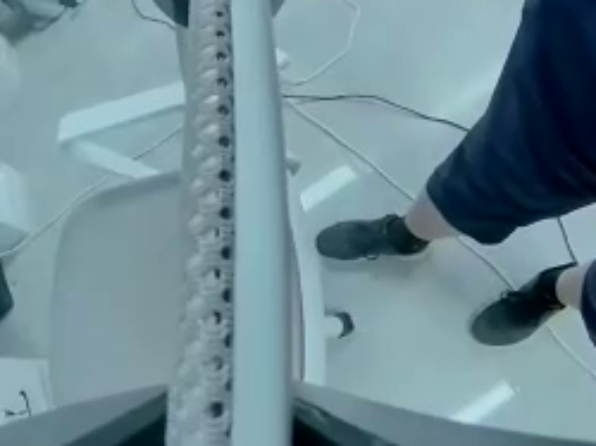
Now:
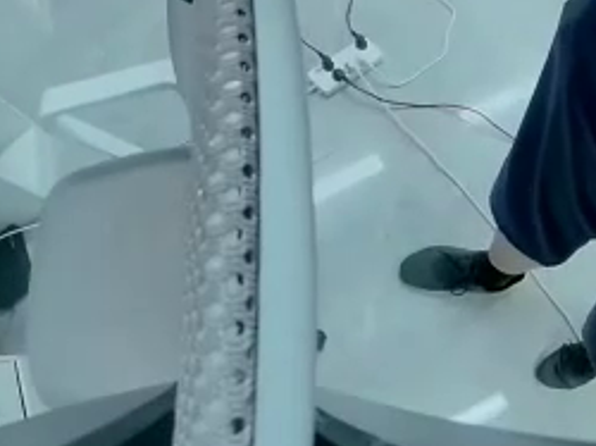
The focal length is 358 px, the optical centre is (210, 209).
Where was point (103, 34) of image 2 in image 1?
[61, 79]
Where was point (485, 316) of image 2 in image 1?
[407, 281]
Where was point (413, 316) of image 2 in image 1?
[335, 289]
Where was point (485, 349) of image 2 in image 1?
[412, 314]
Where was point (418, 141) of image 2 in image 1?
[327, 130]
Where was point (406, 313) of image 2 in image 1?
[328, 288]
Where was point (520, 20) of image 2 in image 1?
[425, 2]
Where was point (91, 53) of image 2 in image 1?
[52, 97]
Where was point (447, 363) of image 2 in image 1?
[374, 331]
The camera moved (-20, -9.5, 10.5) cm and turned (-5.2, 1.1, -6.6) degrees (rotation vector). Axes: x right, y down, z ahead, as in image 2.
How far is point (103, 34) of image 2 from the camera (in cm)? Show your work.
Same point in image 1: (61, 79)
Lens distortion: too large to triangulate
Estimated depth ≈ 139.3 cm
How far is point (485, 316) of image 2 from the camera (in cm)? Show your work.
Same point in image 1: (407, 281)
Lens distortion: too large to triangulate
Estimated depth ≈ 68.8 cm
